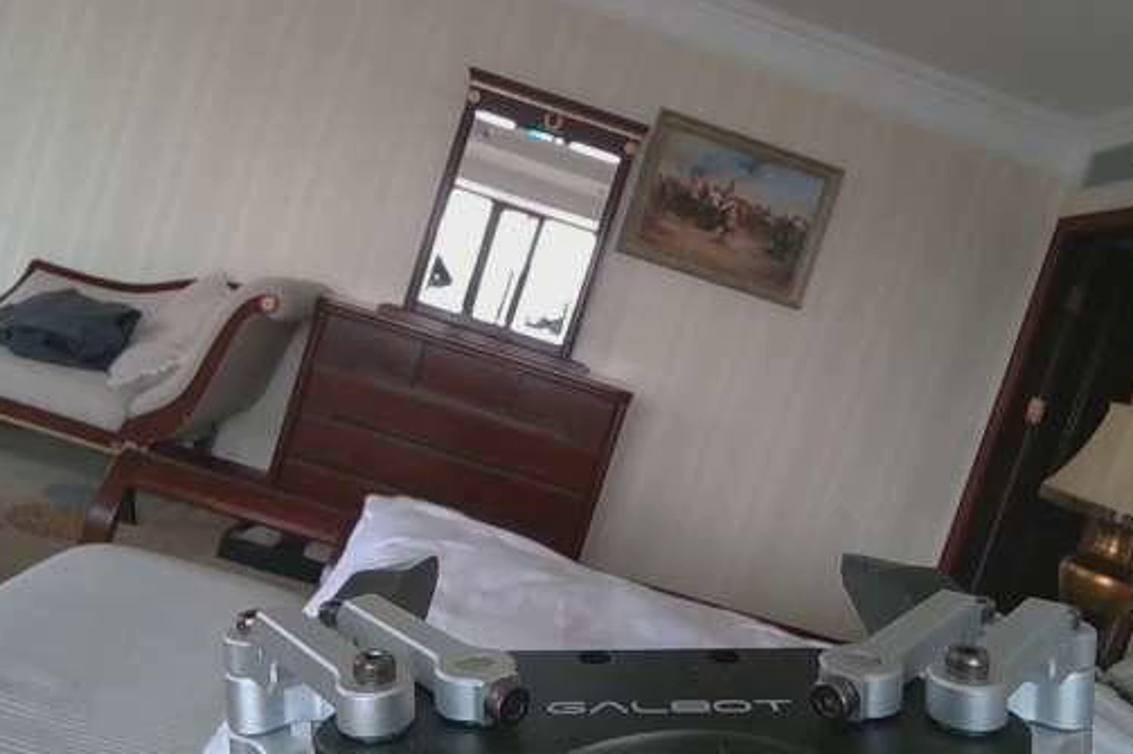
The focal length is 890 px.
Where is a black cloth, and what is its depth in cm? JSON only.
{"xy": [57, 325], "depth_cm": 291.6}
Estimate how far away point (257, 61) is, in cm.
344.9
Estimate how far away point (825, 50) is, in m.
3.618
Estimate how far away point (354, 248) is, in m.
3.532
